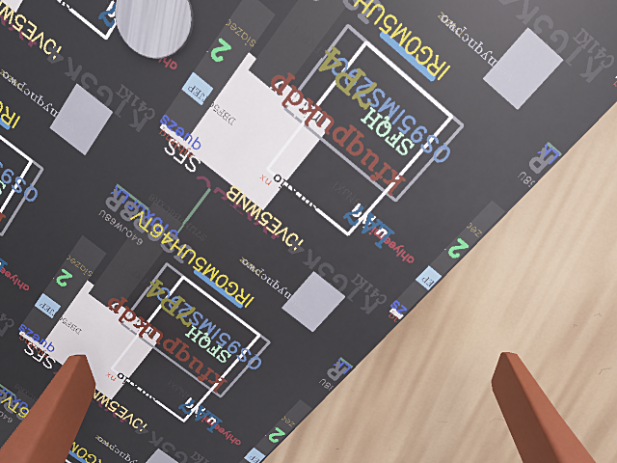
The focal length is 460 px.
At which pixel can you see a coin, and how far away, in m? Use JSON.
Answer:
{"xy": [154, 25], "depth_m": 0.107}

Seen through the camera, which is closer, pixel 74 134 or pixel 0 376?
pixel 74 134

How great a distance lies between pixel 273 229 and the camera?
11.9 cm

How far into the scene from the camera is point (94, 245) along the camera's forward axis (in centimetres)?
12.5

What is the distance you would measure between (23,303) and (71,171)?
42mm

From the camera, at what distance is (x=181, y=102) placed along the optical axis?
113 mm

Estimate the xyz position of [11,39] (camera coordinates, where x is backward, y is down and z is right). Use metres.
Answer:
(-0.112, -0.047, -0.072)

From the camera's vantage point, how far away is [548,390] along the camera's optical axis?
139mm

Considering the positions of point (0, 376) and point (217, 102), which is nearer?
point (217, 102)

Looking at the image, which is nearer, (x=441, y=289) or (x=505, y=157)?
(x=505, y=157)

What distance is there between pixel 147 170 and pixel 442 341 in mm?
97

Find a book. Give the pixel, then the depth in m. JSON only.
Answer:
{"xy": [260, 196], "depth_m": 0.117}

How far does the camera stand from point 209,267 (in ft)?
0.405

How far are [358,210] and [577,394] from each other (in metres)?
0.090

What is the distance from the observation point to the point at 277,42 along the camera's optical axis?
10.7 cm

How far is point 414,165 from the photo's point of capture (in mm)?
112

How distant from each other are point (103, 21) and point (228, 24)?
0.030m

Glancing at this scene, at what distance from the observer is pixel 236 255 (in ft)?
0.400

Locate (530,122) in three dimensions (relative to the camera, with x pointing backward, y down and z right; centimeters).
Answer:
(-10.7, -2.5, 5.1)
